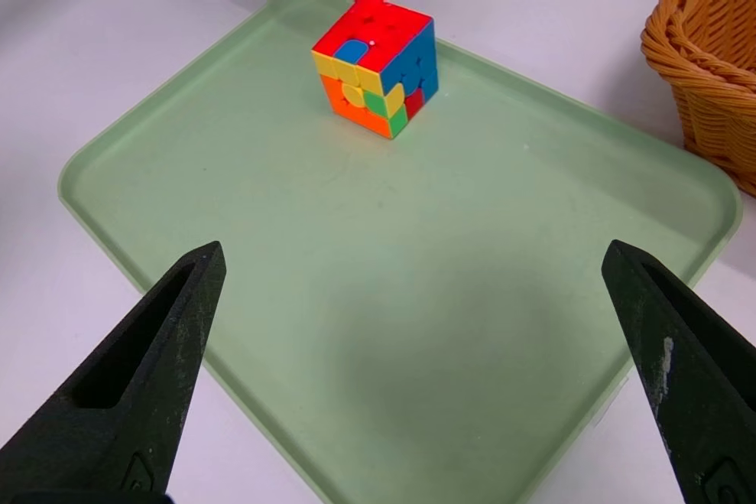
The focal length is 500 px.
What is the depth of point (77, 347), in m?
0.307
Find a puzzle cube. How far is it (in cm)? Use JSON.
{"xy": [374, 54], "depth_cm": 29.3}
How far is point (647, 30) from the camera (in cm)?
22.9
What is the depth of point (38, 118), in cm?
42.6
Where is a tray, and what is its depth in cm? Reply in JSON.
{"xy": [417, 358], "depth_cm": 26.1}
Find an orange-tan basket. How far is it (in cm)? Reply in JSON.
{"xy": [751, 56], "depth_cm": 29.5}
